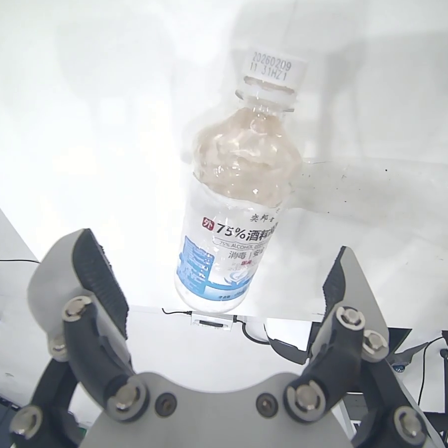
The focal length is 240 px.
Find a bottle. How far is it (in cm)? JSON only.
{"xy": [246, 159], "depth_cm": 12.5}
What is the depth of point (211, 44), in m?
0.130
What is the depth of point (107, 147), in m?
0.180
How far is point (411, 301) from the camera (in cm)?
25.3
